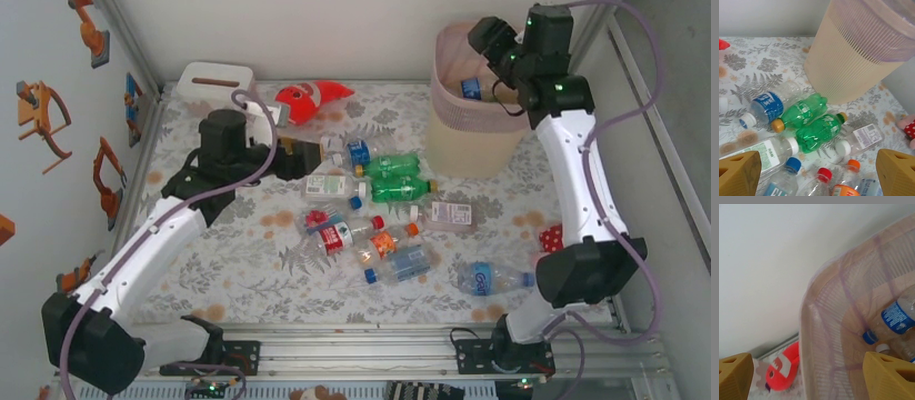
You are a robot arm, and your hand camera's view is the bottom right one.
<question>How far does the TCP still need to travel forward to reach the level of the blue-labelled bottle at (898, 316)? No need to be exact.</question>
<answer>18 centimeters.</answer>
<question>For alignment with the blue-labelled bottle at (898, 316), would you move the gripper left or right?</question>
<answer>Right.</answer>
